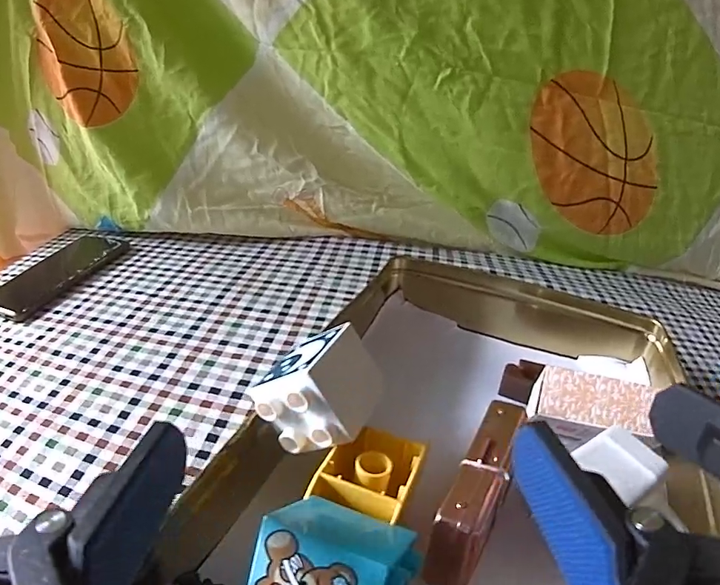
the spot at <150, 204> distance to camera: 16.4 inches
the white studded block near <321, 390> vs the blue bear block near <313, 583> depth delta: 1.8 inches
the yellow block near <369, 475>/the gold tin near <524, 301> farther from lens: the gold tin
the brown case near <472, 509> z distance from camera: 5.3 inches
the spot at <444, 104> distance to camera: 14.7 inches
